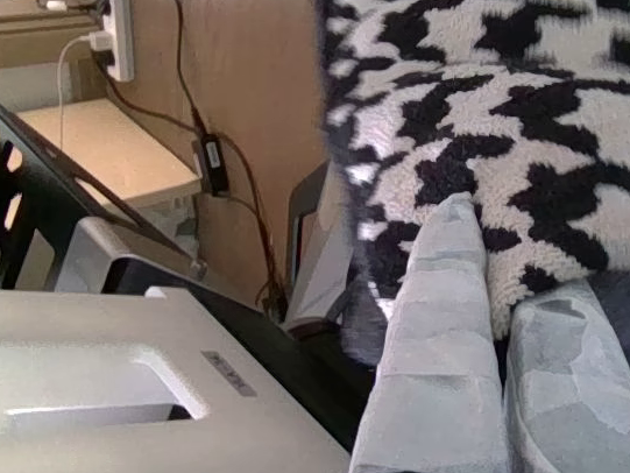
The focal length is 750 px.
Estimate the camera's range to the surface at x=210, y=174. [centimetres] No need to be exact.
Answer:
142
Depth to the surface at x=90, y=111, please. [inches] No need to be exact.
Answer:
65
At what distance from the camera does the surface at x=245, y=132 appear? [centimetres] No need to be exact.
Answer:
132
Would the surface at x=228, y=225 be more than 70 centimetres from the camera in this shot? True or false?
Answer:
true
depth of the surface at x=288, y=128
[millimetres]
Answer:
1213
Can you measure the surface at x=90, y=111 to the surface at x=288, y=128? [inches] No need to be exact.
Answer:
24
